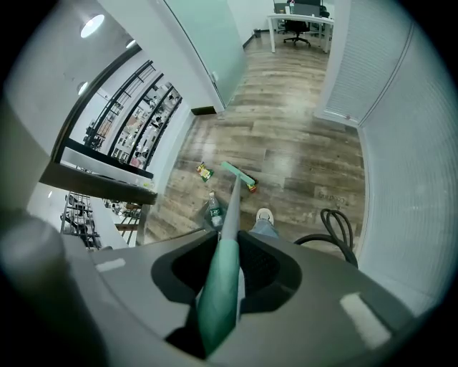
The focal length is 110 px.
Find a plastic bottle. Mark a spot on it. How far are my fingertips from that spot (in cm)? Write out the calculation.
Where the fingertips would meet: pixel (222, 231), depth ≈ 10.7 cm
Plastic bottle: pixel (215, 209), depth ≈ 74.1 cm
Forward = object depth - fingertip depth = 74.1 - 10.7 = 63.4 cm
Right of the fingertips ≈ -8.7 cm
Down from the fingertips ≈ 15.2 cm
Distance = √(forward² + right² + down²) = √(63.4² + (-8.7)² + 15.2²) = 65.8 cm
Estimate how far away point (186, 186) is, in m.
0.945
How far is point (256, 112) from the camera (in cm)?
92.8
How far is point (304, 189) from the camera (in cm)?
64.2
